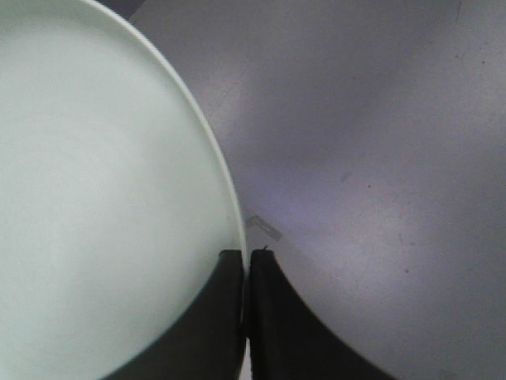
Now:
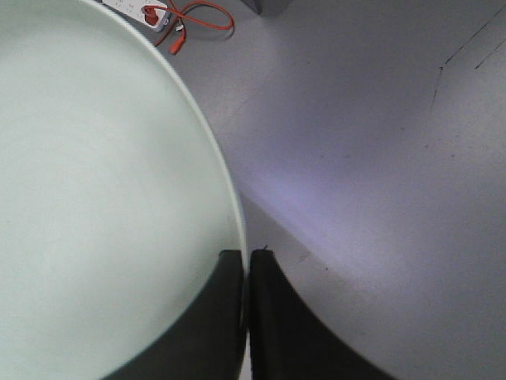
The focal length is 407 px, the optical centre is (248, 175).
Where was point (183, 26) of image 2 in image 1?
out of view
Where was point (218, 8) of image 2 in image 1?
out of view
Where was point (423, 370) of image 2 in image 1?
[476, 270]
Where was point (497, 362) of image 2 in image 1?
out of view
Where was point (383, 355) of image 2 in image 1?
[434, 261]
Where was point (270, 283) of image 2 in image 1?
on the gripper
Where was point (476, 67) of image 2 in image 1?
out of view
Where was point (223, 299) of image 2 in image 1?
on the gripper
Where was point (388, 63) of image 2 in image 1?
out of view
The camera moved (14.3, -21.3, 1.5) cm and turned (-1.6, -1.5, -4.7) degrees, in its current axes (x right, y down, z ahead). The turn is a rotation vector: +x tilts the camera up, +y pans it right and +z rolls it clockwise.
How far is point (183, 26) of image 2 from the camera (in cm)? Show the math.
In image 1: out of view, so can't triangulate
Depth ≈ 124.2 cm
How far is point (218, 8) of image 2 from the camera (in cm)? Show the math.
In image 1: out of view, so can't triangulate
Depth ≈ 123.2 cm
